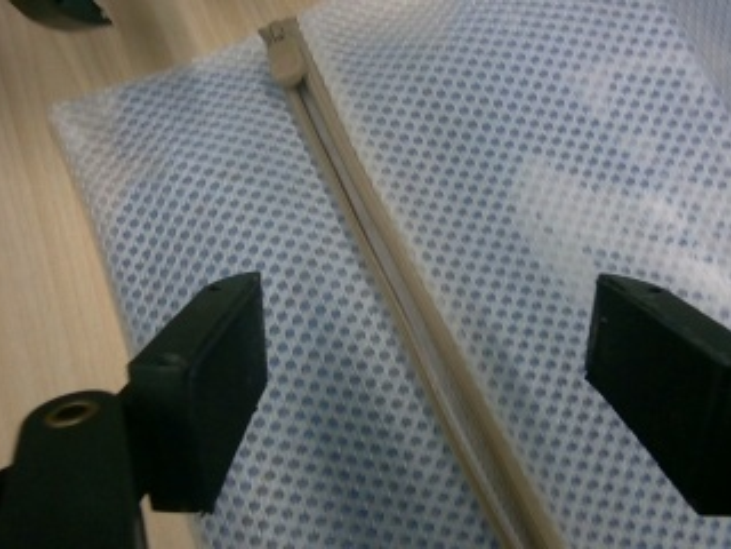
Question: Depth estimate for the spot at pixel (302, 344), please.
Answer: approximately 14.2 cm

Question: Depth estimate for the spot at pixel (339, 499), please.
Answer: approximately 13.5 cm

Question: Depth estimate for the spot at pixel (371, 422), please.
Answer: approximately 13.8 cm

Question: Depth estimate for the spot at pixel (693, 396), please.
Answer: approximately 7.2 cm

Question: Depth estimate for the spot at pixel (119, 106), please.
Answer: approximately 16.8 cm

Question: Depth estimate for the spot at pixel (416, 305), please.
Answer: approximately 14.5 cm

